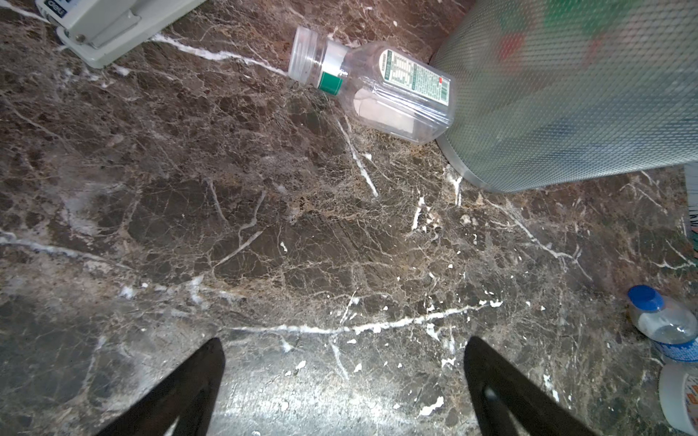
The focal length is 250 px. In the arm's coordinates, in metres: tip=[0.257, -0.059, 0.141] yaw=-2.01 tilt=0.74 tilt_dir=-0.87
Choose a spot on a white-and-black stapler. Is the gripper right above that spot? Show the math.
White-and-black stapler: at (113, 26)
Where the gripper would land: (285, 301)
Error right in the picture ≈ -0.138 m
Error up in the picture ≈ 0.196 m
Picture right, in the arm's axes = (cos(yaw), sin(yaw)) = (cos(-2.01), sin(-2.01)) = (-0.425, -0.905)
Picture up, in the arm's axes = (-sin(yaw), cos(yaw)) = (0.905, -0.425)
Move = error right × picture right + error up × picture up = -0.138 × (-0.425, -0.905) + 0.196 × (0.905, -0.425) = (0.236, 0.042) m
Target = tip + move = (0.257, -0.059) + (0.236, 0.042) = (0.493, -0.017) m
Length of the move = √(0.236² + 0.042²) = 0.240 m
Lined up (within 0.02 m)? 0.240 ≥ 0.02, so no
